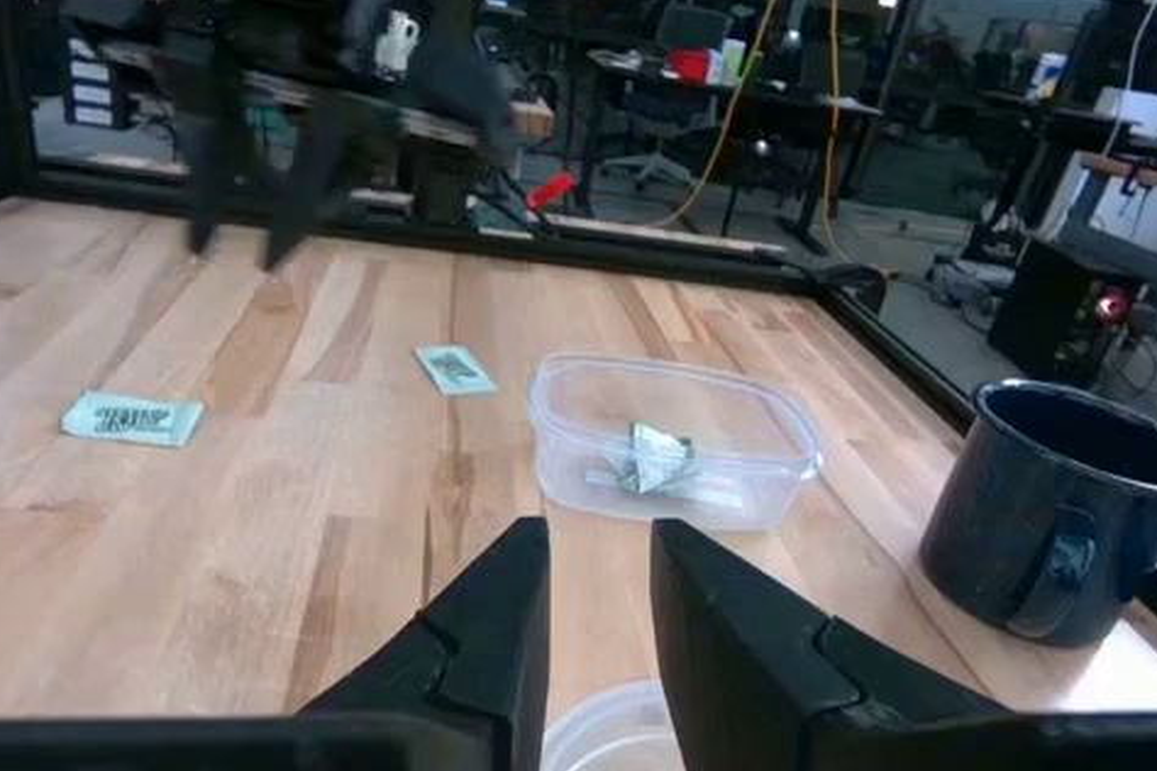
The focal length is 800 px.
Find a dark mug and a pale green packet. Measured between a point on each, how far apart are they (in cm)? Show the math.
Dark mug: at (1075, 486), depth ≈ 31.6 cm
Pale green packet: at (115, 418), depth ≈ 39.6 cm
Gap across the image ≈ 42.7 cm
Depth gap = 39.6 - 31.6 = 8.0 cm
Straight-line distance = √(gap across the image² + depth gap²) = √(42.7² + 8.0²) = 43.4 cm
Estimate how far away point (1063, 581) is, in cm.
32.6
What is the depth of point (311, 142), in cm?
32.4
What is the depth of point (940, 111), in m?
4.03
